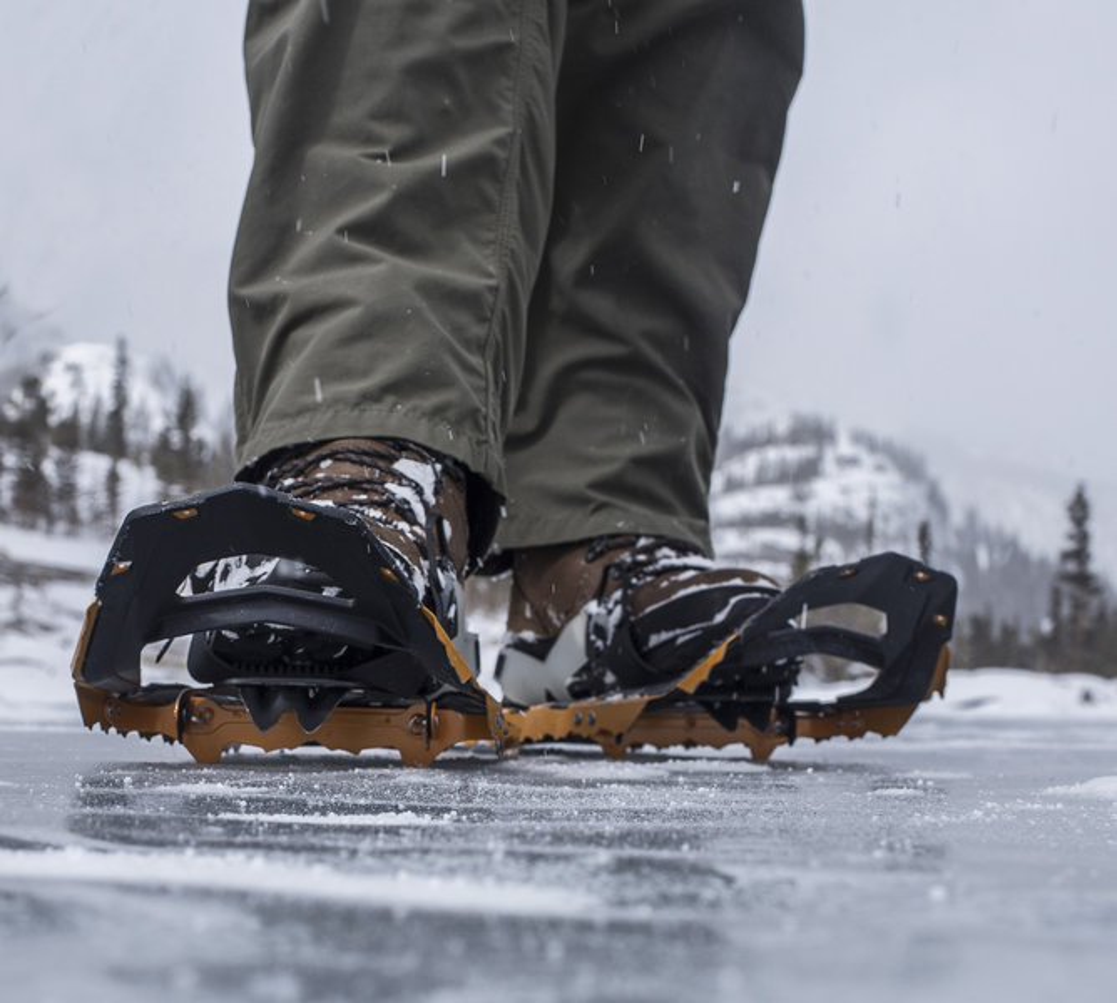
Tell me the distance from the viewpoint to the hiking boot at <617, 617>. It's about 1086 millimeters away.
